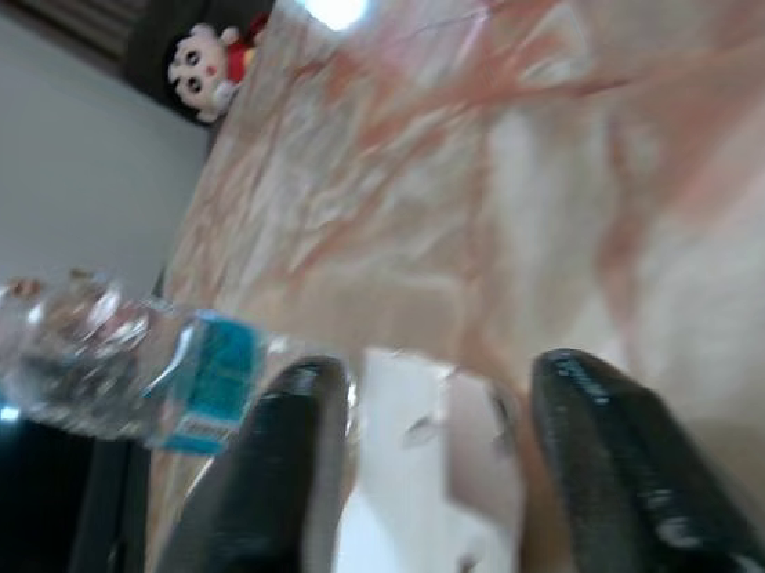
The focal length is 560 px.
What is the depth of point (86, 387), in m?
0.181
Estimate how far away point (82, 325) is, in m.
0.183
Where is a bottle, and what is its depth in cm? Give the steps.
Position in the image: (97, 362)
Opposite edges: (120, 438), (162, 301)
Apparent size = √((162 − 120)² + (438 − 301)²) = 143 px
Real size ≈ 4.9 cm
Distance from the camera = focal length × real size ÷ apparent size = 560 × 4.9 ÷ 143 = 19.2 cm
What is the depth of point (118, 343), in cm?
18.7
